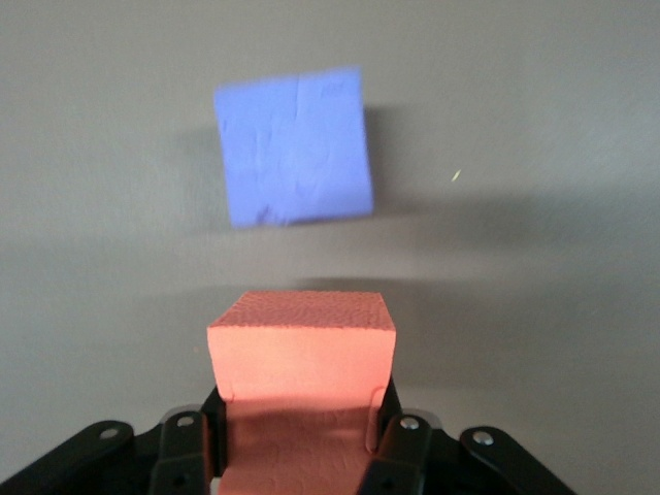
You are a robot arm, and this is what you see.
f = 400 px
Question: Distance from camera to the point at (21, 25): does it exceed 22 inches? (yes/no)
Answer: No

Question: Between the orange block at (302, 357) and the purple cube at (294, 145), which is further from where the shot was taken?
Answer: purple cube

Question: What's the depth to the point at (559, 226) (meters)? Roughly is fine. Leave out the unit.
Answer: 0.22

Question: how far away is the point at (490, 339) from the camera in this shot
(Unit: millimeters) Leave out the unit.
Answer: 230

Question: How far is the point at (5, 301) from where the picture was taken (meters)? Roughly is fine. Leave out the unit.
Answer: 0.25

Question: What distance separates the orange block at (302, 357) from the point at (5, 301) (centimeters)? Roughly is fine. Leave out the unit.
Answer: 23

